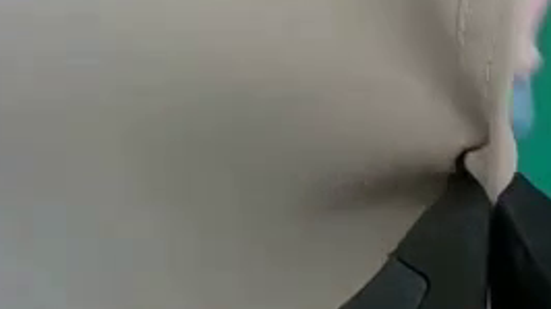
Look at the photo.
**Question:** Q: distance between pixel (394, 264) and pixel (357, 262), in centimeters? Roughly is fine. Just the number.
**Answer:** 8

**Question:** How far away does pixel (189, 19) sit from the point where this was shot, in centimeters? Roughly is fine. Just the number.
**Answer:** 16

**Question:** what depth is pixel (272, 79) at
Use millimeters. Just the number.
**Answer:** 147

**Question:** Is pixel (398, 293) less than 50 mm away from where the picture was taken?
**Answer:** no

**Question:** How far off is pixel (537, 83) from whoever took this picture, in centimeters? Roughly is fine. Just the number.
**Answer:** 54

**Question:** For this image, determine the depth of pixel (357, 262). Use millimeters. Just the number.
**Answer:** 154

